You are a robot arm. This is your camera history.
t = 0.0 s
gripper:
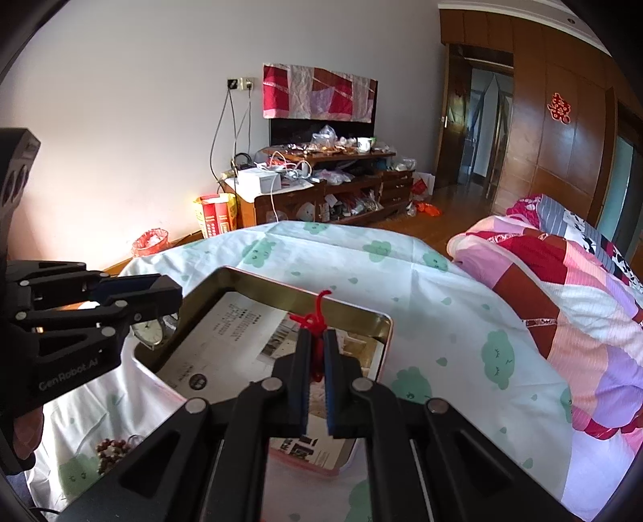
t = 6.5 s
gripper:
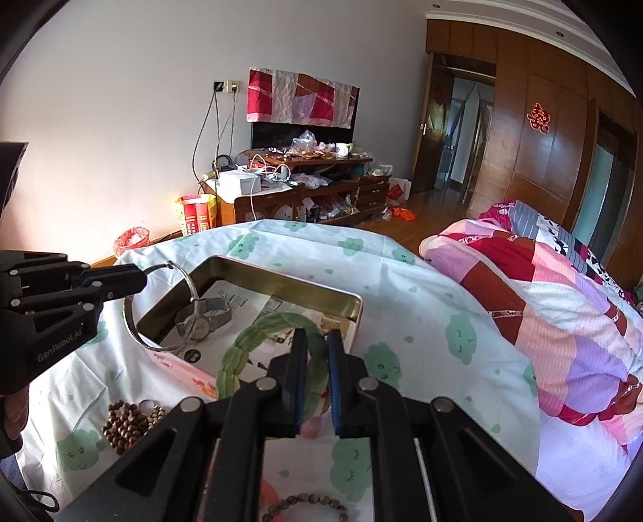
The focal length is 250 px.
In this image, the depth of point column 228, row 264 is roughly 29.6 cm.
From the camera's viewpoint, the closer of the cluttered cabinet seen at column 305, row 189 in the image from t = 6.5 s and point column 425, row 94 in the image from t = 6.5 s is the cluttered cabinet seen at column 305, row 189 in the image from t = 6.5 s.
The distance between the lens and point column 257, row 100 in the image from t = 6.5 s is 112.4 cm.
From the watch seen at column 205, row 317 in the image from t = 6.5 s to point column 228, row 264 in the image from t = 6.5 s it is 8.4 cm.
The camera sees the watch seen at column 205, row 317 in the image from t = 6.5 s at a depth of 23.4 cm.
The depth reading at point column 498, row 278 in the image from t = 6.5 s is 44.7 cm.
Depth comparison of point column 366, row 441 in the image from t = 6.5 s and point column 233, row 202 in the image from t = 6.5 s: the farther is point column 233, row 202 in the image from t = 6.5 s.
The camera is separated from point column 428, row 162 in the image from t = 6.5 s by 294.6 cm.
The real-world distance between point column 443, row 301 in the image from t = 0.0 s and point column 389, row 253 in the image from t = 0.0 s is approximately 11.7 cm.
